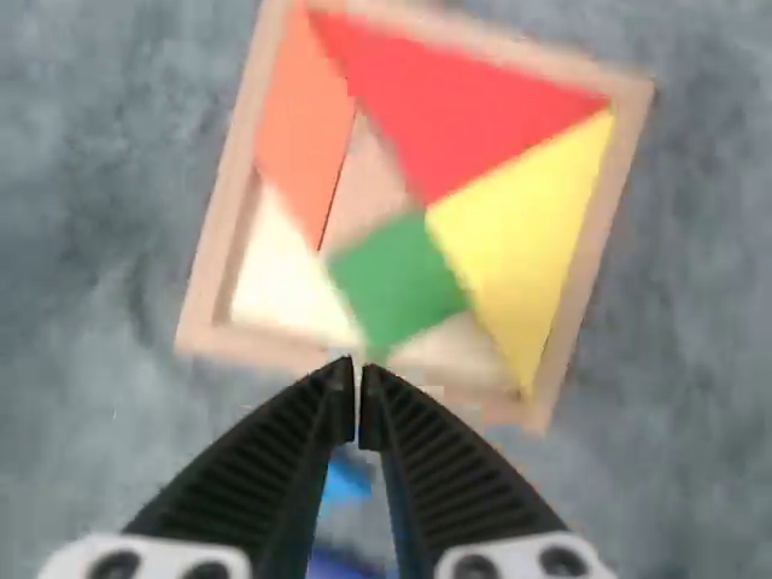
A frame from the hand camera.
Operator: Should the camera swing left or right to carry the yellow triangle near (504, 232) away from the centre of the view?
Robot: left
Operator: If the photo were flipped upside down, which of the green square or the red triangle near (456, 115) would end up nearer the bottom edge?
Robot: the red triangle
